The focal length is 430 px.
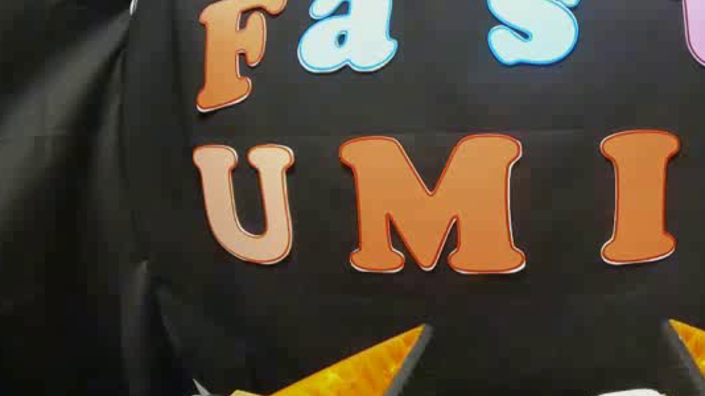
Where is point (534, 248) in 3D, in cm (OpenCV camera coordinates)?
(33.8, 11.7, 76.9)

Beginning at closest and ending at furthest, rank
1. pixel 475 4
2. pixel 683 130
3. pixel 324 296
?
1. pixel 683 130
2. pixel 475 4
3. pixel 324 296

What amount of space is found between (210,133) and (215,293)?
0.45m

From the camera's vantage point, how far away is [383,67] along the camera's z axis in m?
0.85

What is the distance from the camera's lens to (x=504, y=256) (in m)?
0.79

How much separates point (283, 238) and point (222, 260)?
227mm

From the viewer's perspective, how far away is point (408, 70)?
2.738ft

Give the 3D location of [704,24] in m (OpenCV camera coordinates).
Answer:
(0.705, -0.427, 0.612)

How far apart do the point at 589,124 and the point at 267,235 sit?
74.4cm

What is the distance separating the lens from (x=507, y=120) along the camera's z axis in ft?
2.52

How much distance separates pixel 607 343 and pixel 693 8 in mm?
868

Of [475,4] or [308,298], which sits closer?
[475,4]

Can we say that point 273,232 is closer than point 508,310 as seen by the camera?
No

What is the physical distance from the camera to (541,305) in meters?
0.77

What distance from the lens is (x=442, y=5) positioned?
0.81m

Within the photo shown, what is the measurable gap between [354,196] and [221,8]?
681 millimetres

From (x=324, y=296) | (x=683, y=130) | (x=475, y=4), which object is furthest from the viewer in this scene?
(x=324, y=296)

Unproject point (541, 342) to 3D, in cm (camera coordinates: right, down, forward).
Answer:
(35.4, 34.9, 78.0)

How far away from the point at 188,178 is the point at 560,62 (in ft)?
3.08

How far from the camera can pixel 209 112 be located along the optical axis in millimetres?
1037

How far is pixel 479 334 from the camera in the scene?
32.39 inches

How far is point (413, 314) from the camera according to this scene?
869 millimetres

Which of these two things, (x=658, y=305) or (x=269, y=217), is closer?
(x=658, y=305)
